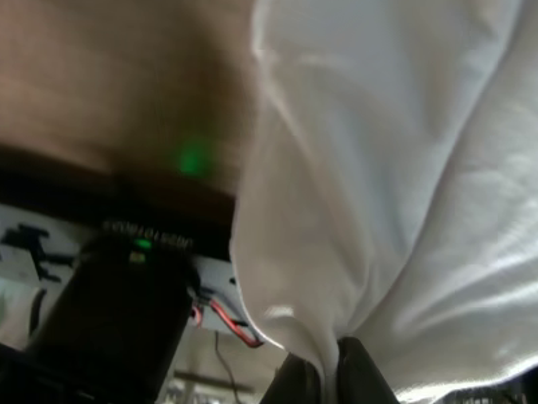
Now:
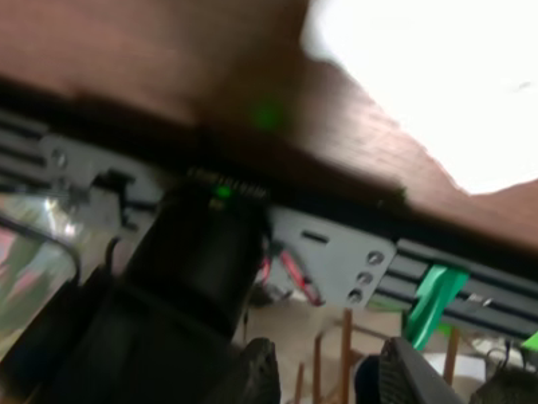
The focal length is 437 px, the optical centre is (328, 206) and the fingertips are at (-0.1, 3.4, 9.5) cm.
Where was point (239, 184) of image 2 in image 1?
[159, 235]
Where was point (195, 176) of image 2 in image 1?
[111, 229]
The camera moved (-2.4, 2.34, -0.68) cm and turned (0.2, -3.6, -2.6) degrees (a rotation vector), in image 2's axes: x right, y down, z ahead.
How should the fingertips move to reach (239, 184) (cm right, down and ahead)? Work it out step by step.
In image 1: (159, 235)
Lens distortion: small
Corrected for the turn = (159, 235) rotated by (-0.2, 3.6, 2.6) degrees = (189, 229)
Shift in x = 189 - 239 = -50 px
Pixels from centre = 189 - 328 = -139 px
Depth = (focal length · move right - pixels from centre · move ahead) / shift = (437 · (-2.4) - (-139) · (-0.68)) / (-50) = (-1048.8 - 94.52) / (-50) = -1143.32 / (-50) = 22.9 cm
Right of the camera = (x - centre x) · depth / focal length = (239 - 328) · 22.9 / 437 = -4.7 cm
Down from the camera = (y - centre y) · depth / focal length = (184 - 206) · 22.9 / 437 = -1.2 cm
From the fingertips = (right, down, depth) - fingertips = (-4.7, -1.2, 22.9) - (-0.1, 3.4, 9.5) = (-4.6, -4.6, 13.4) cm
Would the fingertips close on that exact spot? no
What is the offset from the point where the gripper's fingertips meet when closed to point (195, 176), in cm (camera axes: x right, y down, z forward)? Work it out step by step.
In image 1: (111, 229)
Lens distortion: small
Corrected for the turn = (111, 229) rotated by (-0.2, 3.6, 2.6) degrees = (143, 221)
Shift in x = 143 - 195 = -52 px
Pixels from centre = 143 - 328 = -185 px
Depth = (focal length · move right - pixels from centre · move ahead) / shift = (437 · (-2.4) - (-185) · (-0.68)) / (-52) = (-1048.8 - 125.8) / (-52) = -1174.6 / (-52) = 22.6 cm
Right of the camera = (x - centre x) · depth / focal length = (195 - 328) · 22.6 / 437 = -6.9 cm
Down from the camera = (y - centre y) · depth / focal length = (176 - 206) · 22.6 / 437 = -1.6 cm
From the fingertips = (right, down, depth) - fingertips = (-6.9, -1.6, 22.6) - (-0.1, 3.4, 9.5) = (-6.8, -5.0, 13.1) cm
Would the fingertips close on that exact spot? no
